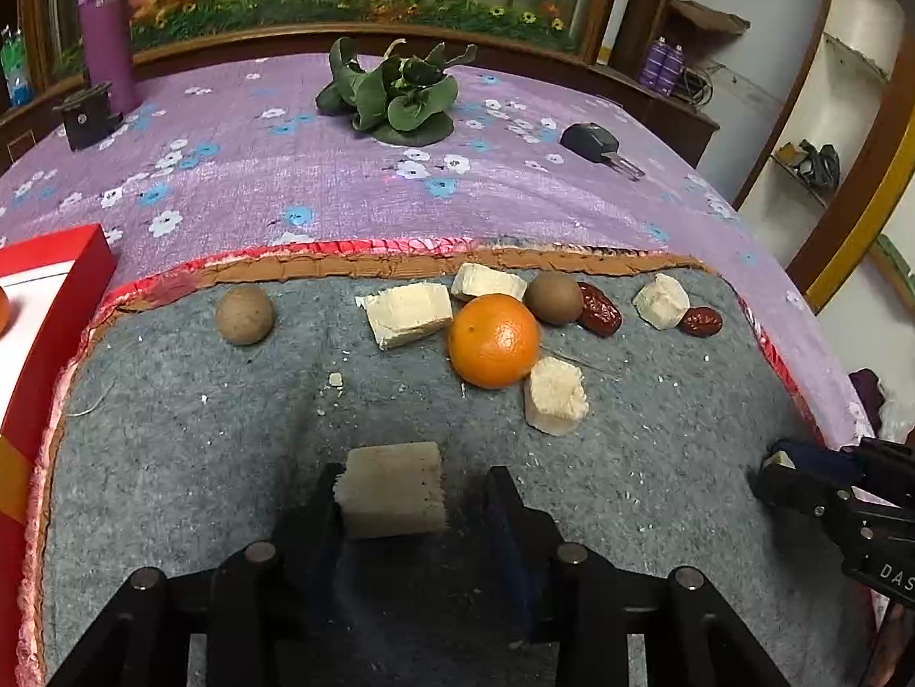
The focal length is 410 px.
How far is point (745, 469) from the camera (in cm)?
14.6
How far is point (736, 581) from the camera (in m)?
0.114
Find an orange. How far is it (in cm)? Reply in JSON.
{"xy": [492, 340], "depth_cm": 13.4}
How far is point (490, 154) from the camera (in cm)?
28.8
